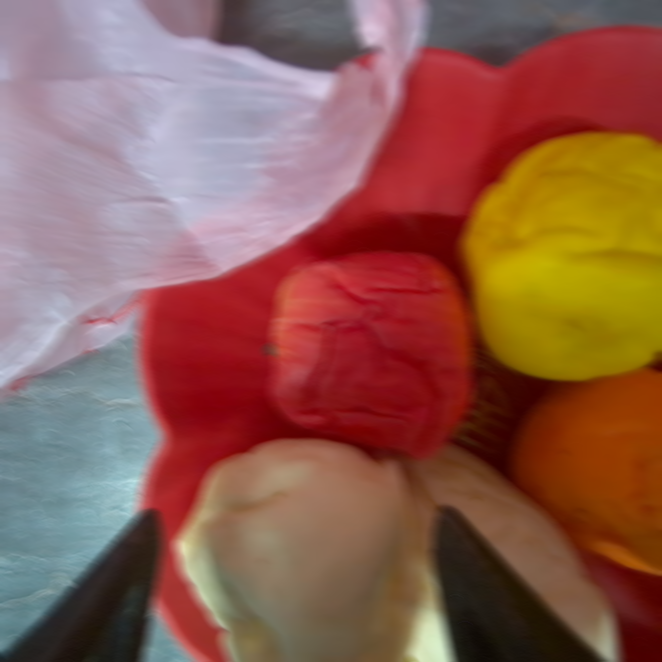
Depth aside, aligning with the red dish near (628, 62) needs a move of 107 millimeters right and 103 millimeters up.
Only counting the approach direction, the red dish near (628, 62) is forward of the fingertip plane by 75 millimeters.
